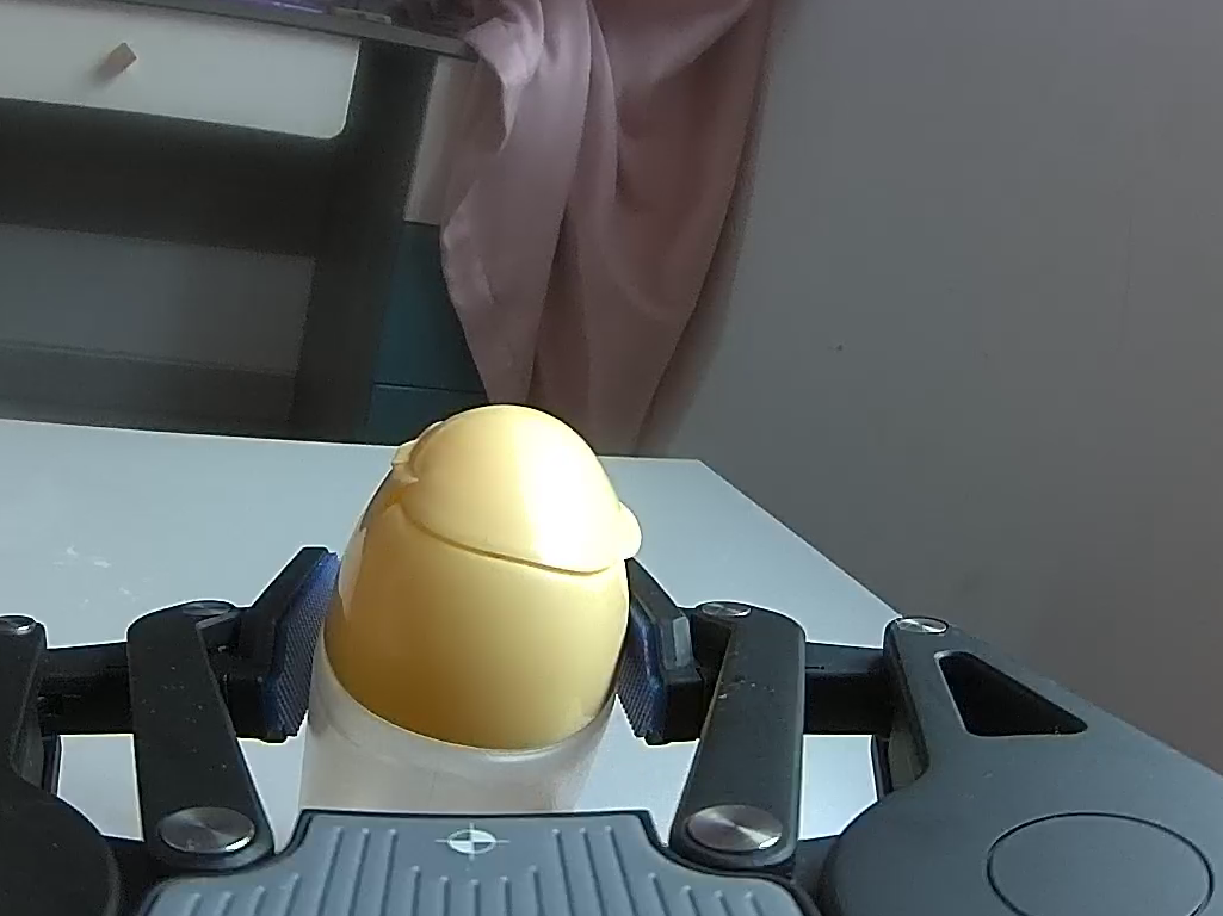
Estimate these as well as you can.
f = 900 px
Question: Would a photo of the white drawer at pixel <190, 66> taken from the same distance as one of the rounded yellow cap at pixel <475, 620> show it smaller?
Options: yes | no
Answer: no

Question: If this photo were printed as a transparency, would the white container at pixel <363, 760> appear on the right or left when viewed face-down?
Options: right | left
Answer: right

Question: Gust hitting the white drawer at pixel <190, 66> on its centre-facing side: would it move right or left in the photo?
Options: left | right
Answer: left

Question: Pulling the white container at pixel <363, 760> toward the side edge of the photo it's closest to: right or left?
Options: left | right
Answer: left

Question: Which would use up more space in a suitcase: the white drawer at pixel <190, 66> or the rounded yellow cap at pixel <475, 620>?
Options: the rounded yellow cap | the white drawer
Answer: the white drawer

